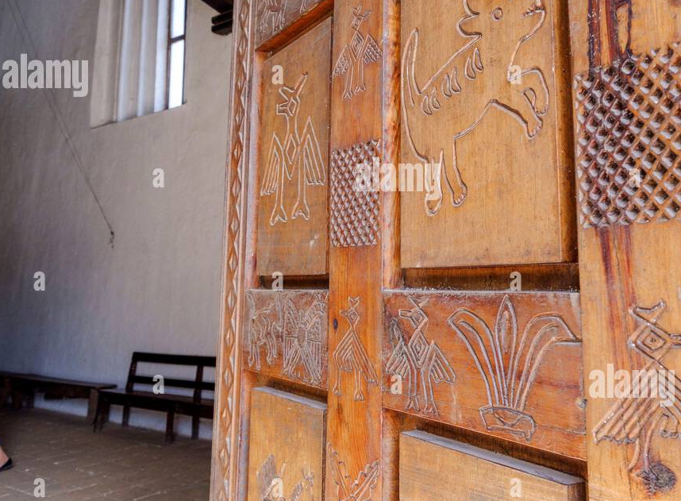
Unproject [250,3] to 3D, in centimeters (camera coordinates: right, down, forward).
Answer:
(-28, -76, 194)

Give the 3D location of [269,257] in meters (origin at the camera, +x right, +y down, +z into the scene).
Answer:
(-0.19, 0.02, 1.74)

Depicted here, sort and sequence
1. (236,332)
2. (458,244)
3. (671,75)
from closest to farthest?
(671,75), (458,244), (236,332)

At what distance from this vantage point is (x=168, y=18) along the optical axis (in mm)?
7569

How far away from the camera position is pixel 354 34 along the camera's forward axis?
1.36 metres

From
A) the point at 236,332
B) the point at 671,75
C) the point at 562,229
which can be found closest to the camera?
the point at 671,75

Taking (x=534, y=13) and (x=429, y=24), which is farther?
(x=429, y=24)

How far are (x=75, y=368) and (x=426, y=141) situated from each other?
309 inches

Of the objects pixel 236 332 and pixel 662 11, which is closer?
pixel 662 11

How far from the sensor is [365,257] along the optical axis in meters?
1.27

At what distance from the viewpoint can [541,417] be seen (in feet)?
2.81

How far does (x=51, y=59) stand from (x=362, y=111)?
9.30 meters

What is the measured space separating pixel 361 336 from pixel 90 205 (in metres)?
7.58

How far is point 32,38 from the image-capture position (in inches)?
380

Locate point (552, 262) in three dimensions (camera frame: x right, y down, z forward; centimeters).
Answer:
(30, 2, 87)

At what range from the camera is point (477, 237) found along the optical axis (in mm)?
1011

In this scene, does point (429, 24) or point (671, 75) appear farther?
point (429, 24)

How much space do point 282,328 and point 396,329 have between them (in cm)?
51

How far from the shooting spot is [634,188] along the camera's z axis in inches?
29.1

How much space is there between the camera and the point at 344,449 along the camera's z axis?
1.30 meters

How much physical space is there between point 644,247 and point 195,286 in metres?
6.11

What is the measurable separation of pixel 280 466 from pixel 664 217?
1.18m

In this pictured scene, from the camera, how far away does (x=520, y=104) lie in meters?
0.93
